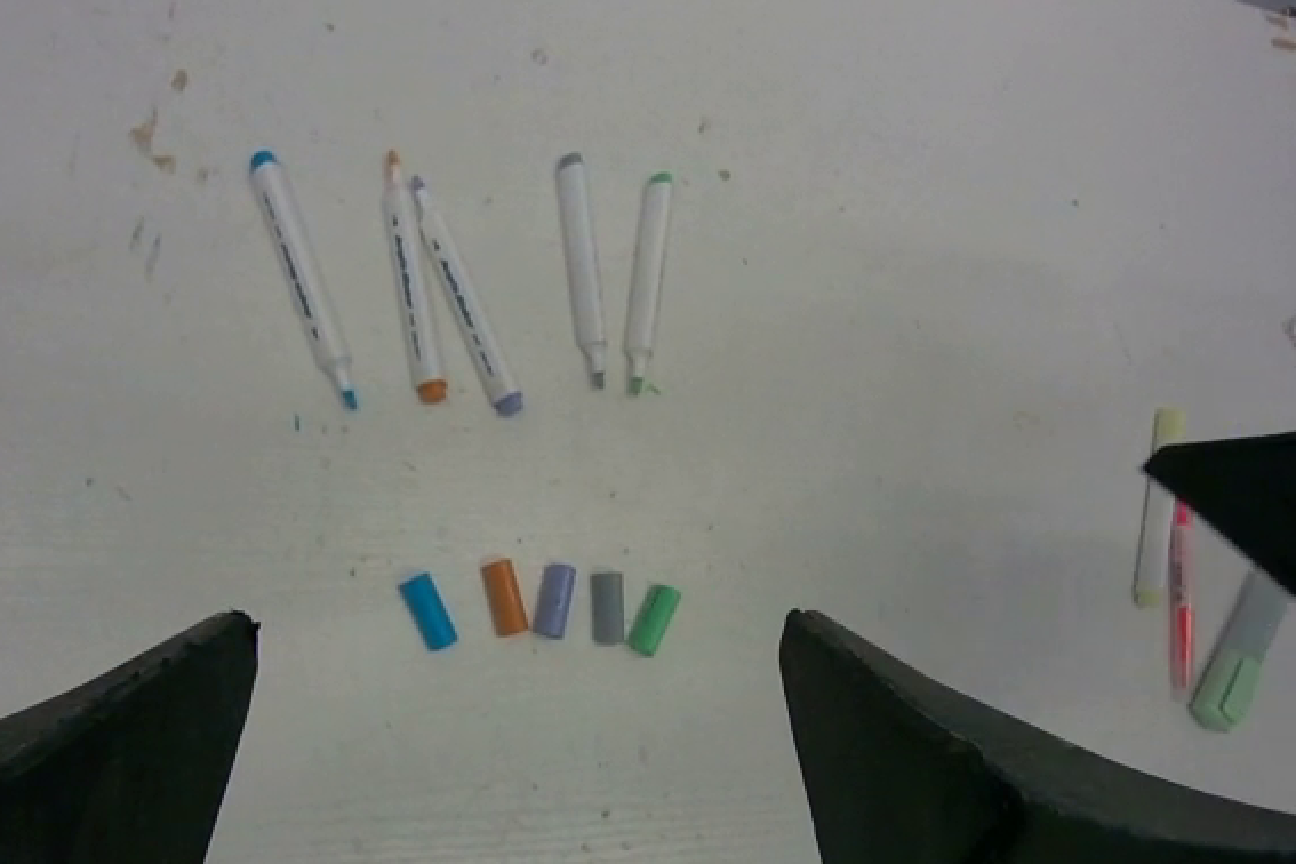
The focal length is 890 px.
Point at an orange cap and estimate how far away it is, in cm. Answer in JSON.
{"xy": [501, 588], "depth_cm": 36.7}
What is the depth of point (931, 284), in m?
0.489
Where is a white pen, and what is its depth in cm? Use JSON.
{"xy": [268, 177], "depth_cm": 36.1}
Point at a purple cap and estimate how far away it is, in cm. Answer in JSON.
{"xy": [556, 588], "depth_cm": 37.5}
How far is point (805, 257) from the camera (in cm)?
46.2
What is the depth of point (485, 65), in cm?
41.6
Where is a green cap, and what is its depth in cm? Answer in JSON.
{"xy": [659, 606], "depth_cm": 38.8}
